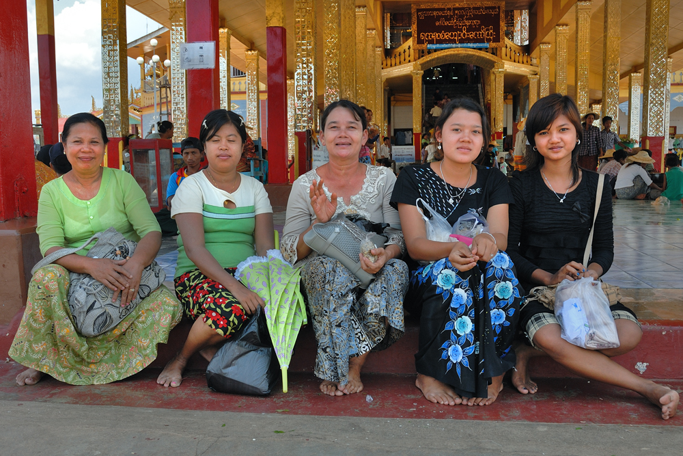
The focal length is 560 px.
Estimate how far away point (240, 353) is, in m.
2.29
